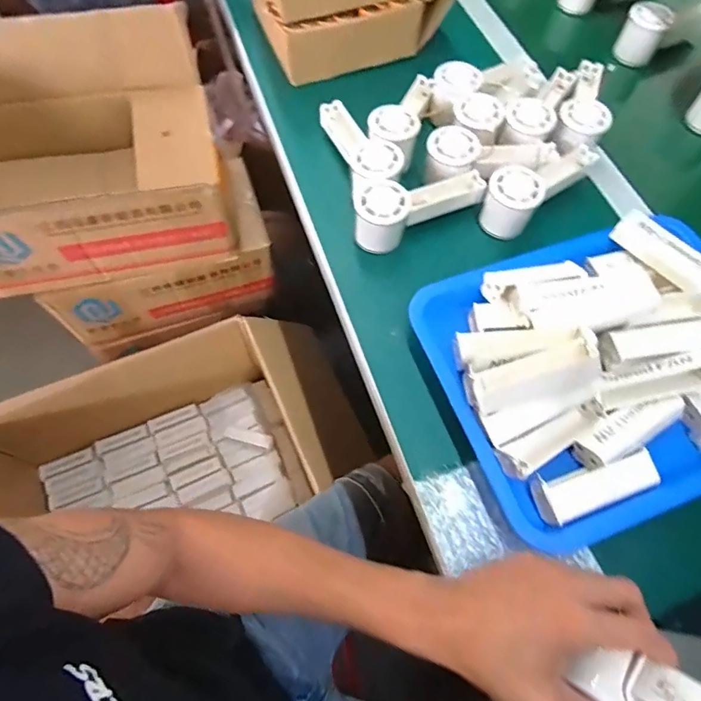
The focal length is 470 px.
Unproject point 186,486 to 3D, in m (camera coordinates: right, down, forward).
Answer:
(-0.333, 0.277, 0.959)

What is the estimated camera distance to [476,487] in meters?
0.416

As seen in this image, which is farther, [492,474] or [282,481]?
[282,481]

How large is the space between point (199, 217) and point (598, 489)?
60.4 centimetres

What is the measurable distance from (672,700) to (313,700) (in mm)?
338

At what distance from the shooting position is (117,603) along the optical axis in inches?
12.54

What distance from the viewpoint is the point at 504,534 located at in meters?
0.398

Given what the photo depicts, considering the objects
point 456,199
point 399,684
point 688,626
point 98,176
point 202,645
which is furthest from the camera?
point 98,176

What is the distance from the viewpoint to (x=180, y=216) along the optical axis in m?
0.674

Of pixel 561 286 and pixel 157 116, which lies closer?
pixel 561 286

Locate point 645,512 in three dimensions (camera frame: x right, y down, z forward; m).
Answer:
(0.242, 0.132, 0.386)

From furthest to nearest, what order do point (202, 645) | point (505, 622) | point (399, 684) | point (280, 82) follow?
point (399, 684) → point (280, 82) → point (202, 645) → point (505, 622)

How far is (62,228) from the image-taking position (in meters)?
0.639

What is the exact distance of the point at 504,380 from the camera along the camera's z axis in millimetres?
404

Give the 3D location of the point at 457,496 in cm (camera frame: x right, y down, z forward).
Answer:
(9.4, 12.8, 41.3)

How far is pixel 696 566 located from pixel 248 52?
2.769 ft

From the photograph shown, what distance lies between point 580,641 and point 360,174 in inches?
17.86

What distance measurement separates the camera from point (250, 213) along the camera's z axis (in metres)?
0.833

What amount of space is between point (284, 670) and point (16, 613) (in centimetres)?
36.1

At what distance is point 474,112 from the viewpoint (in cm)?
55.1

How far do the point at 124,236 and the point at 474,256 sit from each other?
1.614 feet

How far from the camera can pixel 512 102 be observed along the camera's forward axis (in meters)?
0.565

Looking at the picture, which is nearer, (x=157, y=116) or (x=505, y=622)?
(x=505, y=622)
